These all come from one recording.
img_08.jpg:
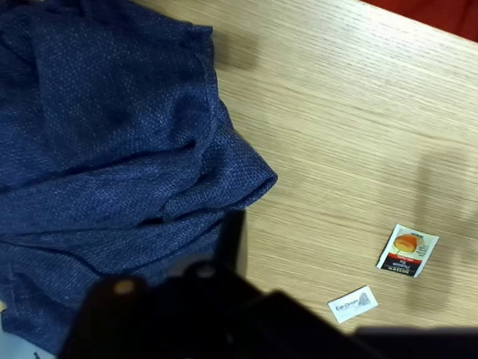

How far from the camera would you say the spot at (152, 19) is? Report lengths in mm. 431
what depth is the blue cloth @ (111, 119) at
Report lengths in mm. 408
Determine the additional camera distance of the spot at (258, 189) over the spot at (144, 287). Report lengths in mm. 343
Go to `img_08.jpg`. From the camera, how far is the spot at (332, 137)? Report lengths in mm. 493
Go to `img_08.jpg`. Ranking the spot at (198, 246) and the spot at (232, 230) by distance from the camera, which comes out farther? spot at (198, 246)
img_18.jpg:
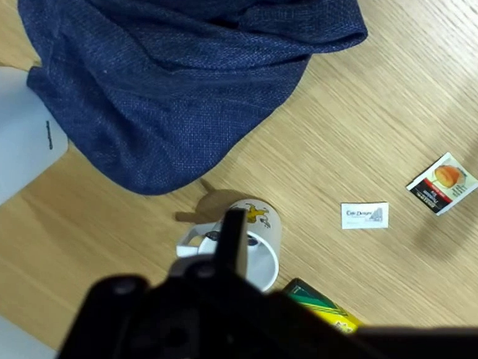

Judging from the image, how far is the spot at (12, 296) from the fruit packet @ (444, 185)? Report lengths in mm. 696
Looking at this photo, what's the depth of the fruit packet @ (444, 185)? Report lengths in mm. 513
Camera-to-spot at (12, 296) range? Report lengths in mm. 788
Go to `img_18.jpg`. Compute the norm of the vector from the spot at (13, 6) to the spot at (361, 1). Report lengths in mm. 392
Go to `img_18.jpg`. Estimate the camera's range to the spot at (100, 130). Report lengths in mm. 533
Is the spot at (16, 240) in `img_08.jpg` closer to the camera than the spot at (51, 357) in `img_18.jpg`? yes
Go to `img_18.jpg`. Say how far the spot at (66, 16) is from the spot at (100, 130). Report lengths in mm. 124
